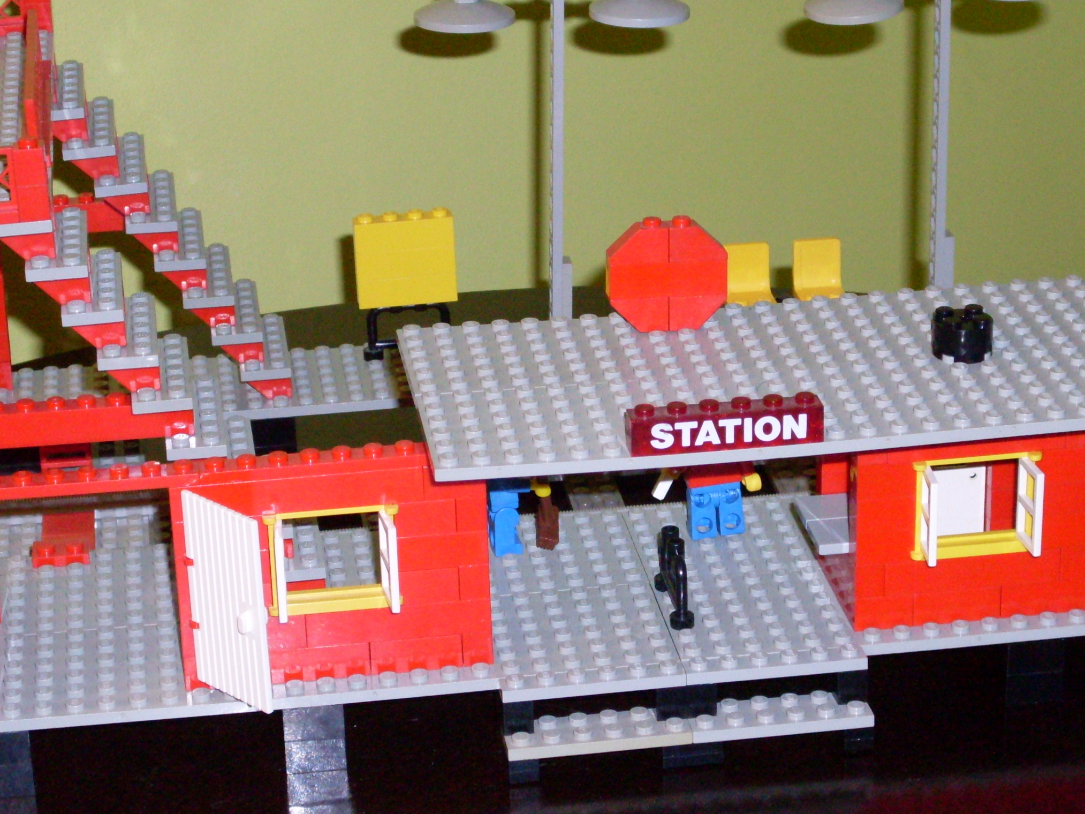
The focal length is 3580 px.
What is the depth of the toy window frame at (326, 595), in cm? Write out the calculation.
Edge pixels: (271, 562), (398, 562)
True size ≈ 3.3 cm
Size in the image = 398 − 271 = 127 px
Depth = focal length × true size ÷ size in the image = 3580 × 3.3 ÷ 127 = 93.0 cm
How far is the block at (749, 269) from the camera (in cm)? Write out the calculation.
Edge pixels: (749, 242), (749, 304)
True size ≈ 2.1 cm
Size in the image = 304 − 242 = 62 px
Depth = focal length × true size ÷ size in the image = 3580 × 2.1 ÷ 62 = 121.3 cm
